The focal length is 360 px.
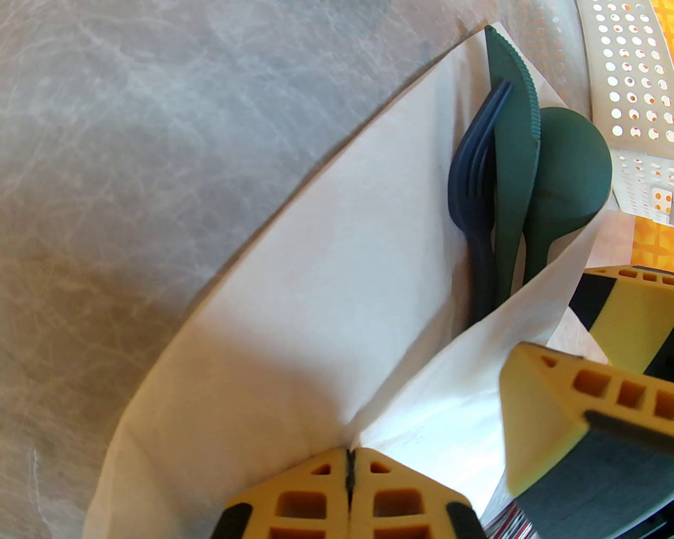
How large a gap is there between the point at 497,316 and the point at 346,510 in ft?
0.21

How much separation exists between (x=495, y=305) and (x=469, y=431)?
4.7cm

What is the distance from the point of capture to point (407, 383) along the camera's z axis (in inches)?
3.70

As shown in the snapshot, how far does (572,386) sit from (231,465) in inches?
3.30

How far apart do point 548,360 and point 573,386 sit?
10mm

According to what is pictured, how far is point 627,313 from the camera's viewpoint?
110 millimetres

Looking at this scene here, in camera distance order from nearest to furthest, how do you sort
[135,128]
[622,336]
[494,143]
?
[135,128] < [494,143] < [622,336]

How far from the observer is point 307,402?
0.253 feet

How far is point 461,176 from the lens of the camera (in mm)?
89

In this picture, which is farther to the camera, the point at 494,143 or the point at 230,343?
the point at 494,143

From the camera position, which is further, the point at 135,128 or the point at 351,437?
the point at 351,437

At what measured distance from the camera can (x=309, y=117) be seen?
0.06 metres

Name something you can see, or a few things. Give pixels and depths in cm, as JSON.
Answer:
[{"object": "knife", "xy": [513, 158], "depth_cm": 8.5}, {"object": "fork", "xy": [470, 178], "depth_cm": 9.0}, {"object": "spoon", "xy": [571, 162], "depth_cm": 7.9}, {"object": "paper napkin", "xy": [315, 315], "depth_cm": 7.4}]

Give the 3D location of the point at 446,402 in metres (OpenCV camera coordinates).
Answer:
(0.033, 0.037, 0.100)

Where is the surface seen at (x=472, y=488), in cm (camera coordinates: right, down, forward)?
(6.3, 9.8, 13.7)

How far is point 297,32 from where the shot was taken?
0.06 metres

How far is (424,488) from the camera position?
0.07 metres

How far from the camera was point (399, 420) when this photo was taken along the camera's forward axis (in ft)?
0.31
